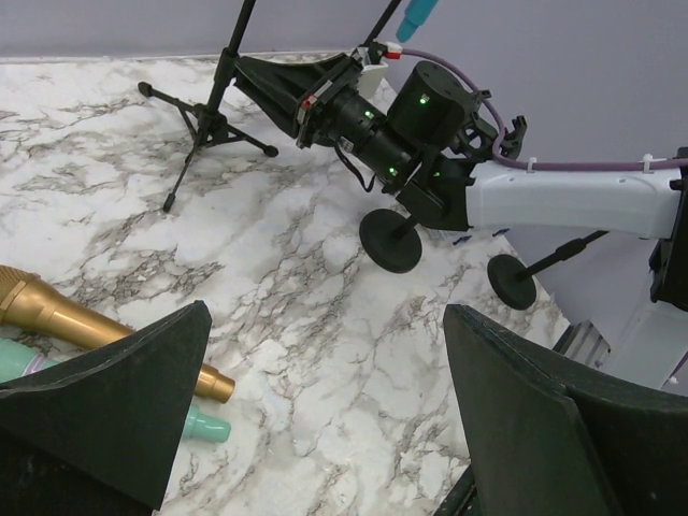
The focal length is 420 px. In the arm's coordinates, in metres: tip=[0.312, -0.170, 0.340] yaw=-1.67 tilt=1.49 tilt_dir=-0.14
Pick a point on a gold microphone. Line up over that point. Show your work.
Gold microphone: pixel (32, 305)
Going straight down, the gripper lands at: (172, 460)
Error right in the image ≈ -0.144 m
Error up in the image ≈ 0.099 m
Image right, in the arm's axes = (cos(yaw), sin(yaw)) = (cos(-1.67), sin(-1.67)) = (-0.099, -0.995)
Image up, in the arm's axes = (-sin(yaw), cos(yaw)) = (0.995, -0.099)
Move = error right × image right + error up × image up = -0.144 × (-0.099, -0.995) + 0.099 × (0.995, -0.099) = (0.113, 0.133) m
Target = tip + move = (0.312, -0.170) + (0.113, 0.133) = (0.425, -0.037) m
Length of the move = √(0.113² + 0.133²) = 0.175 m
Lined up before the move (within 0.02 m)? 0.175 ≥ 0.02, so no
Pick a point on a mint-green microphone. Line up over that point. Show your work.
Mint-green microphone: pixel (19, 360)
Going straight down, the gripper lands at: (172, 460)
Error right in the image ≈ -0.135 m
Error up in the image ≈ 0.054 m
Image right, in the arm's axes = (cos(yaw), sin(yaw)) = (cos(-1.67), sin(-1.67)) = (-0.099, -0.995)
Image up, in the arm's axes = (-sin(yaw), cos(yaw)) = (0.995, -0.099)
Move = error right × image right + error up × image up = -0.135 × (-0.099, -0.995) + 0.054 × (0.995, -0.099) = (0.067, 0.129) m
Target = tip + move = (0.312, -0.170) + (0.067, 0.129) = (0.379, -0.041) m
Length of the move = √(0.067² + 0.129²) = 0.145 m
Lined up before the move (within 0.02 m)? 0.145 ≥ 0.02, so no
